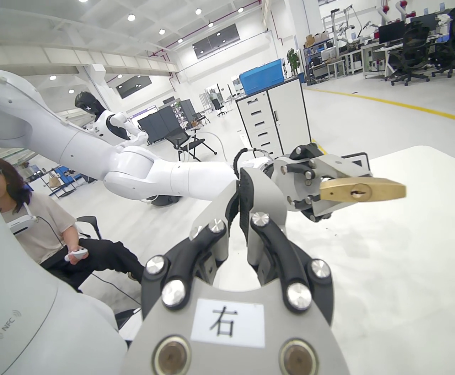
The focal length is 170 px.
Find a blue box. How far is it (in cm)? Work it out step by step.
Pixel: (266, 76)
Edge pixels: (243, 85), (282, 69)
Span in pixels = sqrt((282 - 243)^2 + (85 - 69)^2) = 42 px
Actual span: about 39.8 cm
Depth = focal length * actual span / span in pixels = 170 * 39.8 / 42 = 161.1 cm
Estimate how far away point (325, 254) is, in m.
0.32
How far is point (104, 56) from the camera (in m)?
4.56
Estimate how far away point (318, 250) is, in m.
0.33
